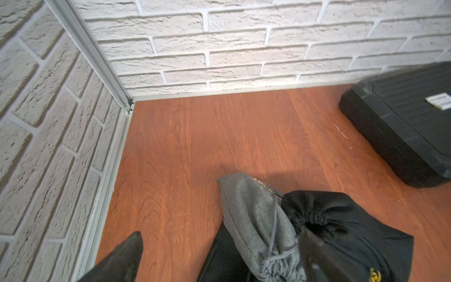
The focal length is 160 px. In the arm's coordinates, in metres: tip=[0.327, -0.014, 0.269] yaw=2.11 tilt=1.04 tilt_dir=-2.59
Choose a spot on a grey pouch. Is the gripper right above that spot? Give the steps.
Grey pouch: pixel (257, 223)
Going straight down, the gripper lands at: (224, 247)
Offset right in the image ≈ 0.043 m
Offset up in the image ≈ 0.022 m
Image right, in the arm's axes = (cos(yaw), sin(yaw)) = (cos(2.11), sin(2.11)) = (-0.513, 0.858)
Image up, in the arm's axes = (-sin(yaw), cos(yaw)) = (-0.858, -0.513)
Move = offset right · image right + offset up · image up = 0.043 · (-0.513, 0.858) + 0.022 · (-0.858, -0.513) = (-0.041, 0.026) m
Goal = tip + move = (0.327, -0.014) + (-0.041, 0.026) = (0.286, 0.012) m
Length of the move = √((-0.041)² + 0.026²) = 0.049 m
Lined up (within 0.02 m)? 0.049 ≥ 0.02, so no
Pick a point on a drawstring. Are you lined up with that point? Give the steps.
Drawstring: pixel (270, 259)
Going straight down, the gripper lands at: (224, 247)
Offset right in the image ≈ 0.048 m
Offset up in the image ≈ -0.013 m
Image right, in the arm's axes = (cos(yaw), sin(yaw)) = (cos(2.11), sin(2.11)) = (-0.513, 0.858)
Image up, in the arm's axes = (-sin(yaw), cos(yaw)) = (-0.858, -0.513)
Move = offset right · image right + offset up · image up = 0.048 · (-0.513, 0.858) + (-0.013) · (-0.858, -0.513) = (-0.013, 0.048) m
Goal = tip + move = (0.327, -0.014) + (-0.013, 0.048) = (0.314, 0.034) m
Length of the move = √((-0.013)² + 0.048²) = 0.050 m
Lined up (within 0.02 m)? 0.050 ≥ 0.02, so no
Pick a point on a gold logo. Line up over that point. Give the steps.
Gold logo: pixel (373, 273)
Going straight down, the gripper lands at: (224, 247)
Offset right in the image ≈ 0.183 m
Offset up in the image ≈ -0.029 m
Image right, in the arm's axes = (cos(yaw), sin(yaw)) = (cos(2.11), sin(2.11)) = (-0.513, 0.858)
Image up, in the arm's axes = (-sin(yaw), cos(yaw)) = (-0.858, -0.513)
Move = offset right · image right + offset up · image up = 0.183 · (-0.513, 0.858) + (-0.029) · (-0.858, -0.513) = (-0.069, 0.172) m
Goal = tip + move = (0.327, -0.014) + (-0.069, 0.172) = (0.258, 0.158) m
Length of the move = √((-0.069)² + 0.172²) = 0.185 m
Lined up to begin with (within 0.02 m)? 0.185 ≥ 0.02, so no
